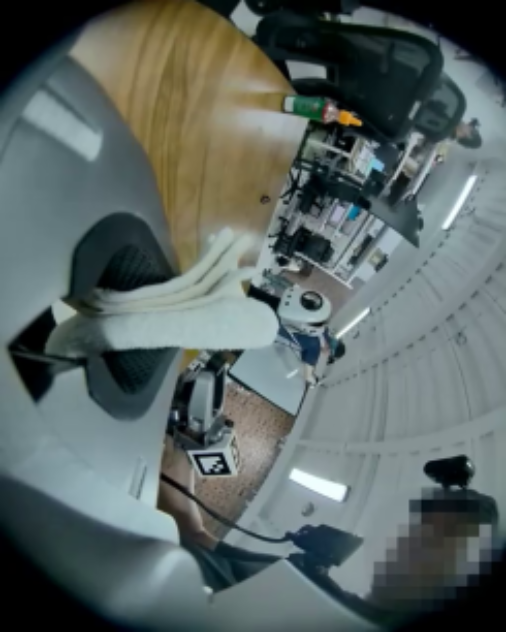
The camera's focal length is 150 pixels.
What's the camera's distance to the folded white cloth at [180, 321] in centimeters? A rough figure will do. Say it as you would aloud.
nine centimetres
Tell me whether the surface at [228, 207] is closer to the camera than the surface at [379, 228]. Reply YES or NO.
YES
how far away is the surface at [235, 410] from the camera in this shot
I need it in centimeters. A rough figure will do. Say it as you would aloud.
two hundred sixty-seven centimetres
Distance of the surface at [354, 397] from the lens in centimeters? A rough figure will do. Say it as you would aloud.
two hundred thirty-one centimetres
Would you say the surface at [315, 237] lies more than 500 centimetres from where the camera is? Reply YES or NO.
NO
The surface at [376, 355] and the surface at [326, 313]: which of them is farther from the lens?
the surface at [376, 355]
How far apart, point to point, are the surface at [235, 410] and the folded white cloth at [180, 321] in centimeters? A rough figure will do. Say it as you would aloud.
three hundred twenty centimetres
